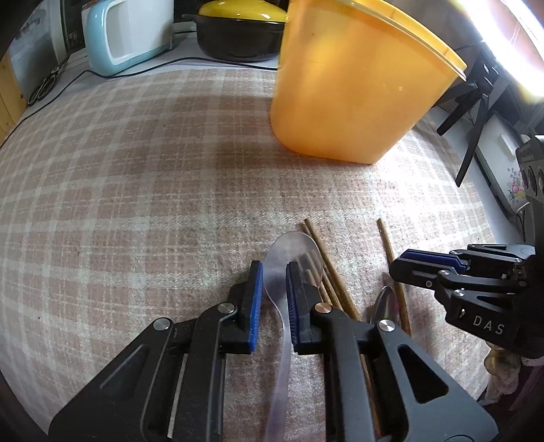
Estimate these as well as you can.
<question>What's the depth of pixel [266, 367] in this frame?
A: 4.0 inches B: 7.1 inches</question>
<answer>A: 4.0 inches</answer>
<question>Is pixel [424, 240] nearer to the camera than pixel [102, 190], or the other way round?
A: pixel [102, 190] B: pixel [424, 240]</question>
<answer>A: pixel [102, 190]</answer>
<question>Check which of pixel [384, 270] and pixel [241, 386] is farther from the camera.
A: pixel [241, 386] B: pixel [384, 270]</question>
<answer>B: pixel [384, 270]</answer>
